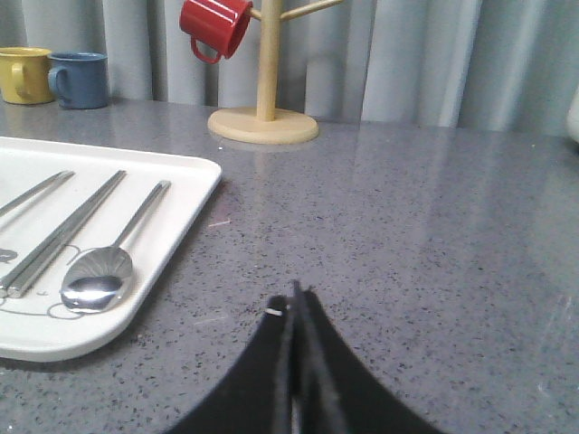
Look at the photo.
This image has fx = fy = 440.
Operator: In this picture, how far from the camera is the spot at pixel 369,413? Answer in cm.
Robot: I'd say 6.5 centimetres.
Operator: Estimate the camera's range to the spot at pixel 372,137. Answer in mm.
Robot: About 604 millimetres.
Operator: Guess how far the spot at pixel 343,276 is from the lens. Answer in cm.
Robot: Maybe 29.3 centimetres.
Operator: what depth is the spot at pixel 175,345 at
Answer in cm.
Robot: Its depth is about 22.5 centimetres.
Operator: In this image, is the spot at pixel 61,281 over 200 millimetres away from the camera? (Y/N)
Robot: Y
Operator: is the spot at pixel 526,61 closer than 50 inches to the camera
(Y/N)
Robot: Y
